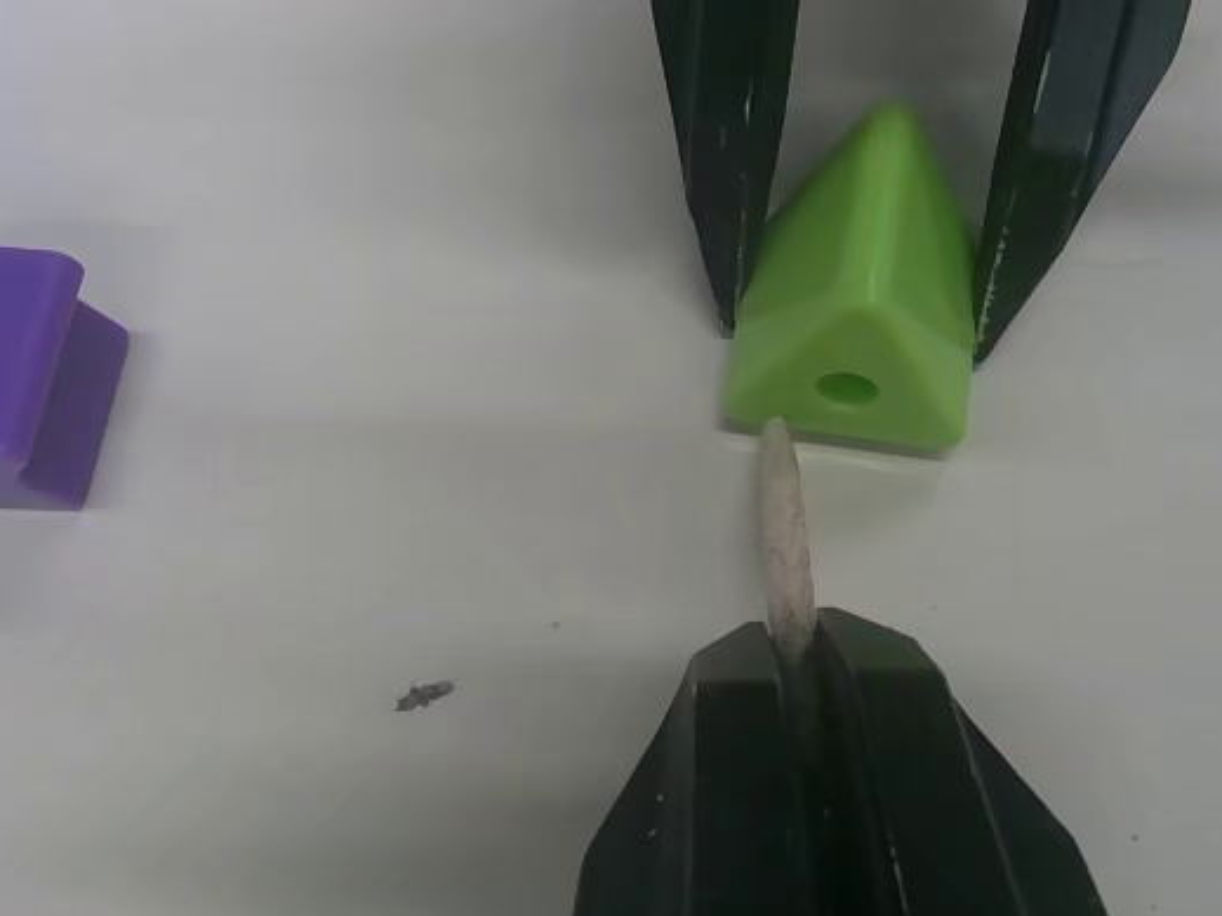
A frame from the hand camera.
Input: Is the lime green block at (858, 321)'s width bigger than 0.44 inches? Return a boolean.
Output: true
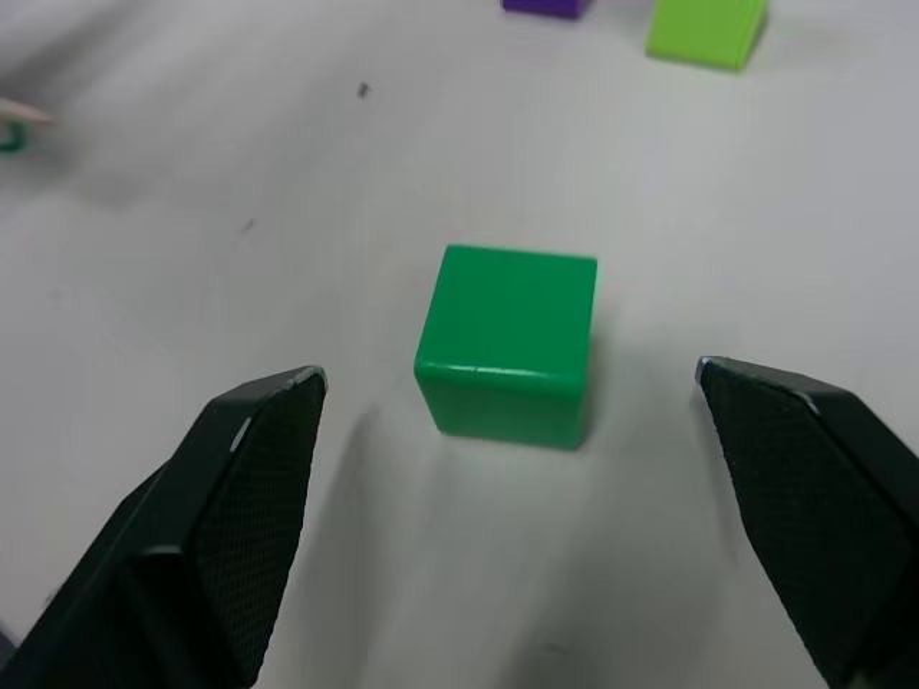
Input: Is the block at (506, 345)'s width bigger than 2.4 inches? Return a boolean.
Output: false
